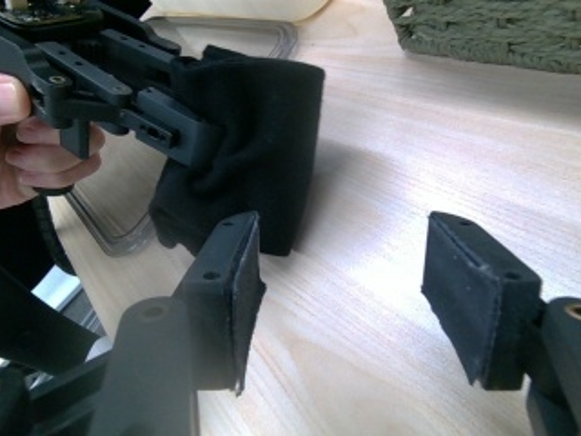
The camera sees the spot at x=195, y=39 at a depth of 36.9 cm.
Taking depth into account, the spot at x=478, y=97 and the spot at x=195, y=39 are 28.4 cm apart.
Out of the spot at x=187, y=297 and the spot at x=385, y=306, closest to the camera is the spot at x=187, y=297.
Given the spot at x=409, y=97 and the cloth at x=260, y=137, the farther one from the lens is the spot at x=409, y=97.
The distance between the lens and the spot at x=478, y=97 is 17.4 cm.
